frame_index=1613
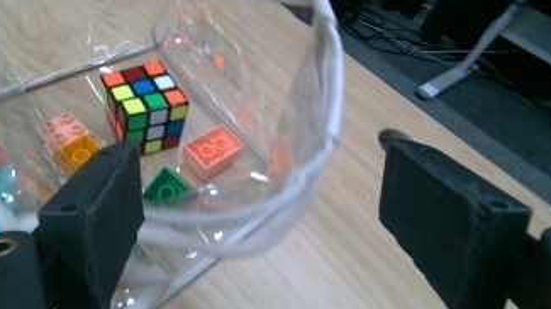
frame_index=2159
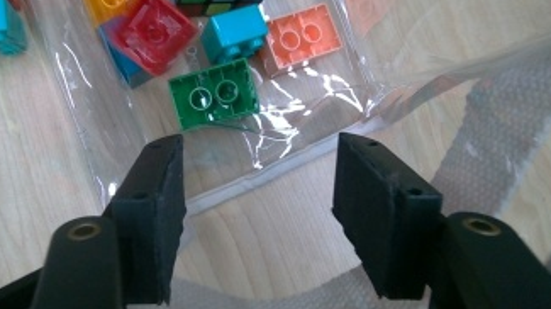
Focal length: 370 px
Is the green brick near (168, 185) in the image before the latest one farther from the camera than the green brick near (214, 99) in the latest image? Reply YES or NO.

YES

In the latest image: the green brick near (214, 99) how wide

3.2 cm

